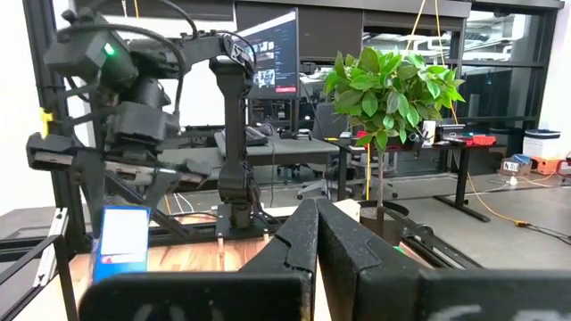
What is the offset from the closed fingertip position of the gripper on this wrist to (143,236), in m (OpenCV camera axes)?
(-0.168, 0.062, 0.197)

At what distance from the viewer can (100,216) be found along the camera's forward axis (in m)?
0.300

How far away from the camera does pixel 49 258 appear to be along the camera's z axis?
552 millimetres

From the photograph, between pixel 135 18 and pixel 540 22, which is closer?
pixel 135 18

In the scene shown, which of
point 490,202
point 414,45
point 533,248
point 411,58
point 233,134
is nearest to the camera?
point 411,58

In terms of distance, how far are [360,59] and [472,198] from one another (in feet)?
12.483

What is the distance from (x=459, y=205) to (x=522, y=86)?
2804 mm

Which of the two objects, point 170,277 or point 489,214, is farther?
point 489,214

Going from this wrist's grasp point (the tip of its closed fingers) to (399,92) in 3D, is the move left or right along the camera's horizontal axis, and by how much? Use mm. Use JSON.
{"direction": "right", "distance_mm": 166}

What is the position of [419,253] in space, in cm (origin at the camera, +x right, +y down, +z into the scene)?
(27.9, 20.2, 62.9)

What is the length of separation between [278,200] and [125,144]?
308.1 centimetres

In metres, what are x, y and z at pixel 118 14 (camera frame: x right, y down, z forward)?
(-1.851, -1.558, 3.058)

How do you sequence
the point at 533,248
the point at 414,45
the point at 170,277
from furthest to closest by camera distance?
the point at 414,45 → the point at 533,248 → the point at 170,277

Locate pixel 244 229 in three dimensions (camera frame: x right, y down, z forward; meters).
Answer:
(-0.116, 0.170, 0.717)

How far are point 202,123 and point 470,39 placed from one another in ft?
13.262

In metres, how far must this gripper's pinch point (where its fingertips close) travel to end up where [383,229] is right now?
0.512

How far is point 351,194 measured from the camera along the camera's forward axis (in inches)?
136.07

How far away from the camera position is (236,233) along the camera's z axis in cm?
69.7

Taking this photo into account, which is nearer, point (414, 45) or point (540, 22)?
point (414, 45)

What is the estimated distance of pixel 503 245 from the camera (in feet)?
8.041

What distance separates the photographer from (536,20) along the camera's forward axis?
171.38 inches

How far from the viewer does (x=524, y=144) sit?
15.315ft

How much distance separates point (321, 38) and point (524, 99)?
3.616 metres

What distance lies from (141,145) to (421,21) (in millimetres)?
4407

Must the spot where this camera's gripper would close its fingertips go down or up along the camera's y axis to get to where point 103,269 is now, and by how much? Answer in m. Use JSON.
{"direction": "down", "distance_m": 0.086}

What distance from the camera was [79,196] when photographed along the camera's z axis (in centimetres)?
62.2

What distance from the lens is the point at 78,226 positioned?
622 millimetres
